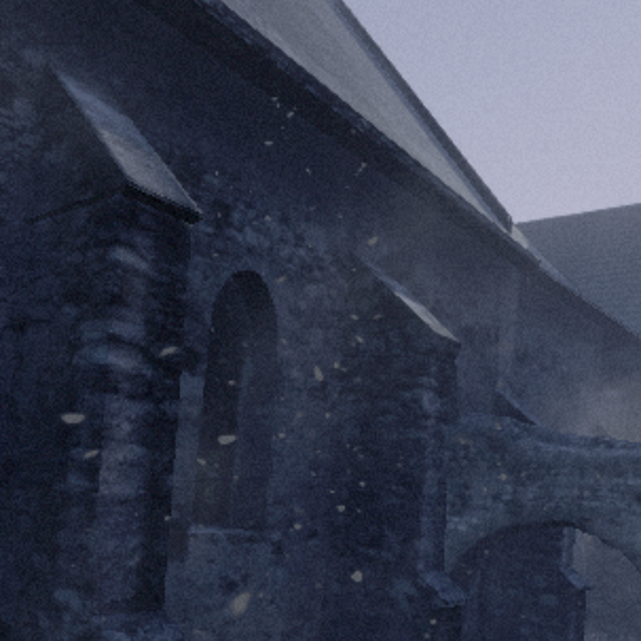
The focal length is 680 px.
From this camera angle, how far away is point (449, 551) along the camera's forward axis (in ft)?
32.9

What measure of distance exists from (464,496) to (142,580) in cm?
689

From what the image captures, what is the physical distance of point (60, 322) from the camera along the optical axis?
4.47m

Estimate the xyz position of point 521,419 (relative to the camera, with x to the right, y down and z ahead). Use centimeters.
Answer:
(302, 164, 1132)

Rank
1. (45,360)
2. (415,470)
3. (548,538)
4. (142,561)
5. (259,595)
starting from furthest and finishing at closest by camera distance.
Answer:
(548,538)
(415,470)
(259,595)
(45,360)
(142,561)

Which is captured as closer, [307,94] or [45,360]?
[45,360]

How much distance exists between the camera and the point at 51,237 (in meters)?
4.72

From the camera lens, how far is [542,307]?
14.6 metres

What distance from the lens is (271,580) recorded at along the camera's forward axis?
6994 millimetres

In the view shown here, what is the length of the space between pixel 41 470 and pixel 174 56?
4.02m

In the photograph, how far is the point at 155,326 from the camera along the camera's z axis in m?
4.42

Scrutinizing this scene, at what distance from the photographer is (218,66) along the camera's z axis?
6.88 meters

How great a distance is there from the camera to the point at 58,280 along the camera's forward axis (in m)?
4.57

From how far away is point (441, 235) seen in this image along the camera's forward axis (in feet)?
34.3

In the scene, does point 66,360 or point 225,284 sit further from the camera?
point 225,284

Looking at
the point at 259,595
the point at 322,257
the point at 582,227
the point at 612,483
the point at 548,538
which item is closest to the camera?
the point at 259,595

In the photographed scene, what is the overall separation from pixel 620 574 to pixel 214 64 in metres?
14.5

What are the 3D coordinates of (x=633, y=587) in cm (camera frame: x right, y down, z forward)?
(678, 602, 1601)

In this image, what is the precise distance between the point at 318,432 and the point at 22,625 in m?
4.29

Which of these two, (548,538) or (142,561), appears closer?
(142,561)

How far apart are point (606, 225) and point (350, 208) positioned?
1681cm

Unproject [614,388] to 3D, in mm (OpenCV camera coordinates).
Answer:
(7369, 1940, 19421)

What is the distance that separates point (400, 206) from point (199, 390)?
4.40m
